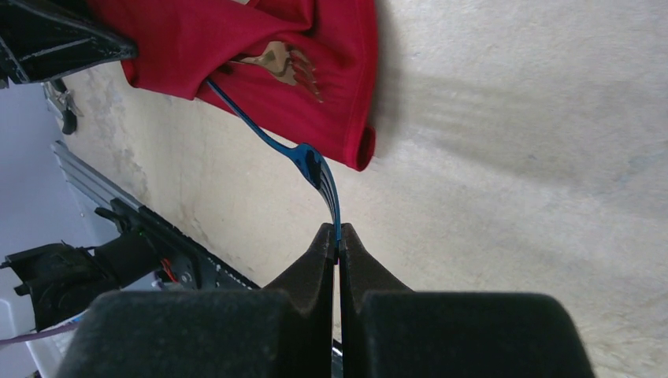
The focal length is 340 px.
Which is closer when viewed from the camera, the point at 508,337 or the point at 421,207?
the point at 508,337

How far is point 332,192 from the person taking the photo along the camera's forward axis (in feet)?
0.503

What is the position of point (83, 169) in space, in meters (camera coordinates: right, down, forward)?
(-0.416, -0.041, 0.548)

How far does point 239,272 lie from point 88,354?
36.0cm

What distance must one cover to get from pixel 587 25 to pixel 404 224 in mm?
129

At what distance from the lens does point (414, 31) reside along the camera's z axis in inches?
6.23

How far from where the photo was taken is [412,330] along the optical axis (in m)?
0.032

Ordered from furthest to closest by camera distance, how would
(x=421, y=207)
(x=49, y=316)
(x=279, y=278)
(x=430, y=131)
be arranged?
1. (x=49, y=316)
2. (x=421, y=207)
3. (x=430, y=131)
4. (x=279, y=278)

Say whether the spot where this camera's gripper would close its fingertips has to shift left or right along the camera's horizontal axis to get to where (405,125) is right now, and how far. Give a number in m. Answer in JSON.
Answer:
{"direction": "right", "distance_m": 0.036}

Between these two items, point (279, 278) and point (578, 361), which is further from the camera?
point (279, 278)

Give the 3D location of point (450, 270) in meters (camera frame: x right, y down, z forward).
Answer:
(0.066, 0.046, 0.205)

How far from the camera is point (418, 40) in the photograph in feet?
0.522

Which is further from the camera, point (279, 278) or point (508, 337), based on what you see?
point (279, 278)

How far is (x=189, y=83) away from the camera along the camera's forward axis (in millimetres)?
239

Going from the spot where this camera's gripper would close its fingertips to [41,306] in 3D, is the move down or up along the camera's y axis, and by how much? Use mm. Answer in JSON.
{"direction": "down", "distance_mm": 101}

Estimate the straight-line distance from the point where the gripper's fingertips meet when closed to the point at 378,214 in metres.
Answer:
0.075

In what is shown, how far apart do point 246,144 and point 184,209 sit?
16.8 centimetres

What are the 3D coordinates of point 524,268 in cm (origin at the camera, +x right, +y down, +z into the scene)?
(9.6, 3.9, 17.7)

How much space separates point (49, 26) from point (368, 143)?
0.793ft

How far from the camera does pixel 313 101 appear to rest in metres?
0.189

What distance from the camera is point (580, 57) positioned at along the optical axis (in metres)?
0.127

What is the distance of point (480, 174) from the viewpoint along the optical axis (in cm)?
17.0

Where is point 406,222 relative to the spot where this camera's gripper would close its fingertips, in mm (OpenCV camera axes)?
(42, 2, 60)

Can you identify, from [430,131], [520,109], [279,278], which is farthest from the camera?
[430,131]

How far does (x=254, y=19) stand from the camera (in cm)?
18.4

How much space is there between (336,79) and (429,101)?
0.156 feet

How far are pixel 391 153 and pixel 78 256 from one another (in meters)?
0.400
